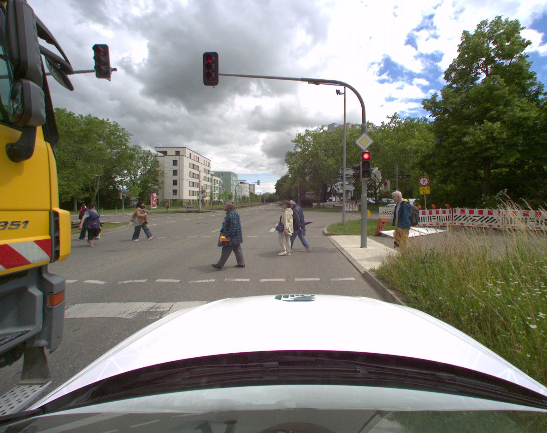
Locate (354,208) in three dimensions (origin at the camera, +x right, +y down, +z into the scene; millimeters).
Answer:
(13749, -1295, 40128)

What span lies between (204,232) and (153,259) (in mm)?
5863

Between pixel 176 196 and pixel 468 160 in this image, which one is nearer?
pixel 468 160

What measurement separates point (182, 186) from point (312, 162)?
4594cm

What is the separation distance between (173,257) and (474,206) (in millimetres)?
17957

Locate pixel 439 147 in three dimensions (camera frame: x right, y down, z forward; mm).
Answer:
(10999, -4449, 15065)

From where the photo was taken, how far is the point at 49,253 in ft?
6.07

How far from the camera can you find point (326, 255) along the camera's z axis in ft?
23.2

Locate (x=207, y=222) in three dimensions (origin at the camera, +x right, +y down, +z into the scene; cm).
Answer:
(-524, 40, 2016)

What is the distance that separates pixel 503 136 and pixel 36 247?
53.3 feet

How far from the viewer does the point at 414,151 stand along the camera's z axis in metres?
18.0

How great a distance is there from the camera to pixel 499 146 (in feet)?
36.7

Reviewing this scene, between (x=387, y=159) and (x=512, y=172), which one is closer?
(x=512, y=172)

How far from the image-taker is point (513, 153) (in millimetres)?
10964

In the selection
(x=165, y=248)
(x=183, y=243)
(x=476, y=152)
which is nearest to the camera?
(x=165, y=248)

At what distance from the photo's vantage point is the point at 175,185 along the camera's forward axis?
2901 inches

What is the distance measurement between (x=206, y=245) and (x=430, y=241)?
729cm

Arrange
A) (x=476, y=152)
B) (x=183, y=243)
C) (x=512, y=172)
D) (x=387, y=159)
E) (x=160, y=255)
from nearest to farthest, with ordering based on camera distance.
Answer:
(x=160, y=255), (x=183, y=243), (x=476, y=152), (x=512, y=172), (x=387, y=159)

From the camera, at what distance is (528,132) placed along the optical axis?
1148 centimetres

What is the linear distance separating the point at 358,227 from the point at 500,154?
359 inches

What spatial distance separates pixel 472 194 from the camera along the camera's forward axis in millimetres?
14861

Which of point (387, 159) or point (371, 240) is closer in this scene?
point (371, 240)

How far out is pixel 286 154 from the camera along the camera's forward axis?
44.7 meters
